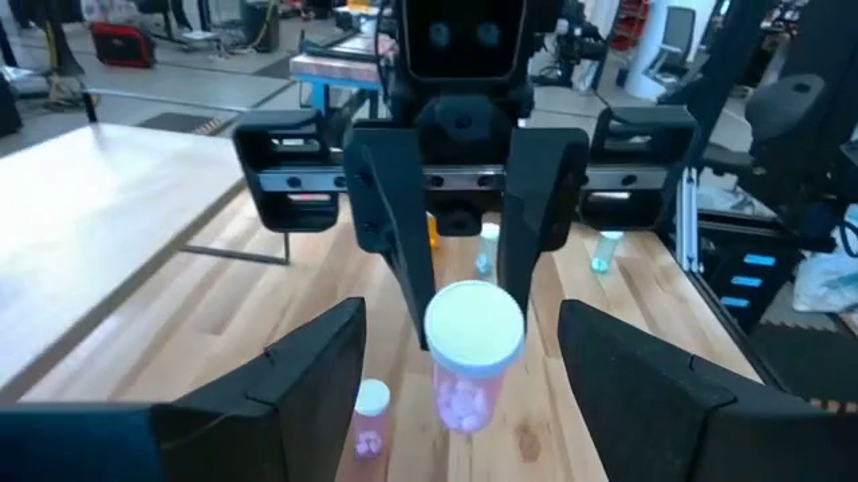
Looking at the gripper, you'd find the white cap at (373, 392) off to the left in this shot.
the depth move for the white cap at (373, 392) to reach the pink white-capped bottle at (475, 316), relative to the camera, is closer
The answer for where the pink white-capped bottle is vertically in the image relative to the white cap at (373, 392) is up.
